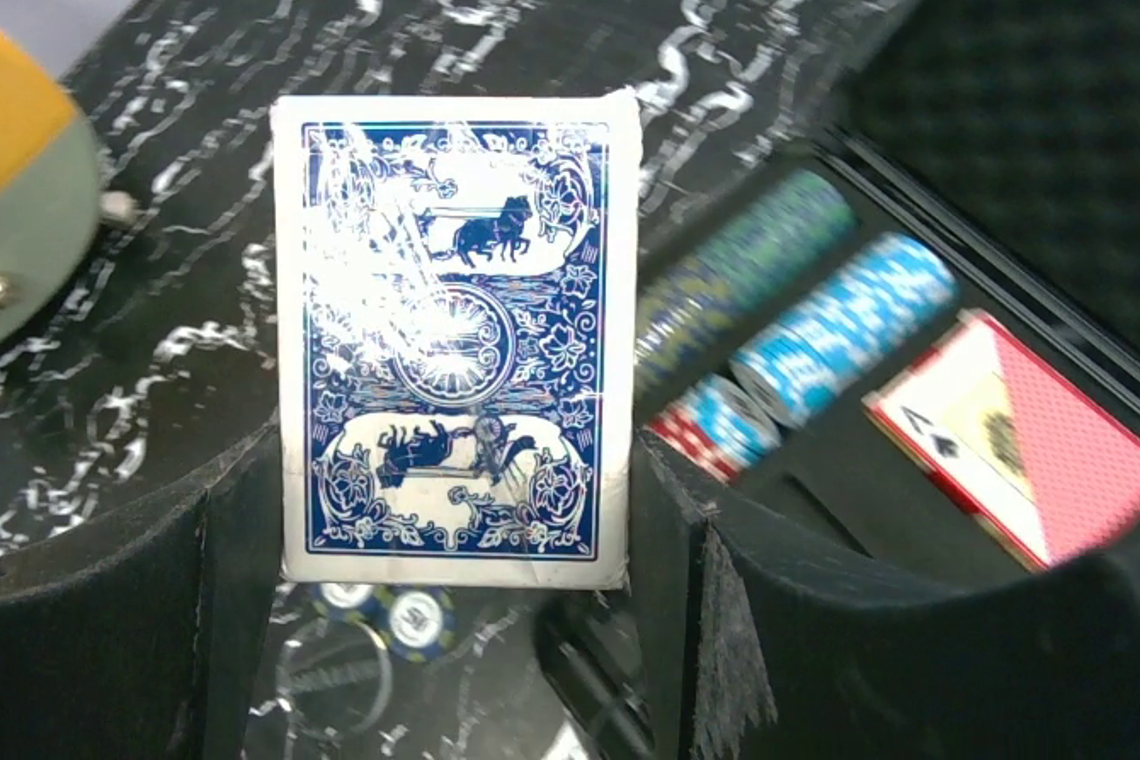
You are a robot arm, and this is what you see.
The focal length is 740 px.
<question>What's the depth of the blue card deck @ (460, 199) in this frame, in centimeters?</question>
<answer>Roughly 13.1 cm.</answer>
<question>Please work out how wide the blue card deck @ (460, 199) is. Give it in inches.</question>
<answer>roughly 2.5 in</answer>
